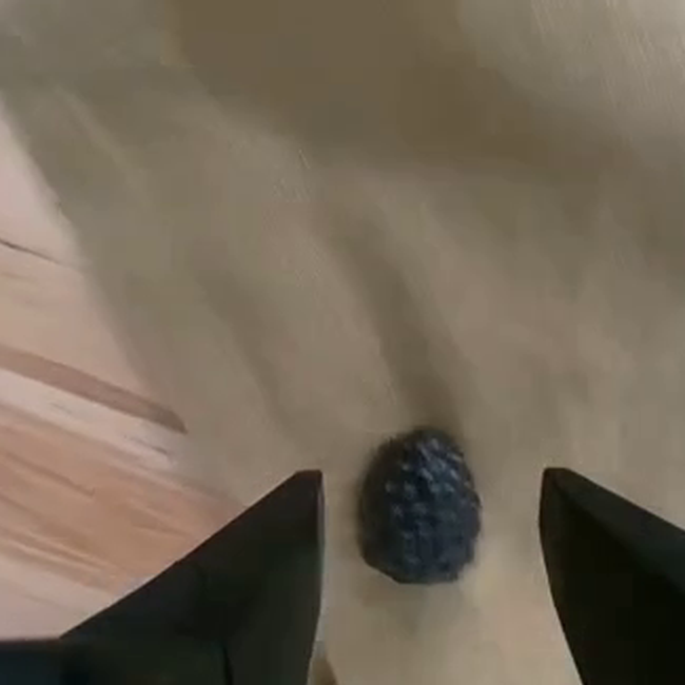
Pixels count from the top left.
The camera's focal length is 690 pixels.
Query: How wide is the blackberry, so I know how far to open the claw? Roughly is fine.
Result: 2cm
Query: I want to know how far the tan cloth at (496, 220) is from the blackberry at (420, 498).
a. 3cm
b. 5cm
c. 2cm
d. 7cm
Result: b. 5cm
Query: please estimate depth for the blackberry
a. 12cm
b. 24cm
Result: a. 12cm
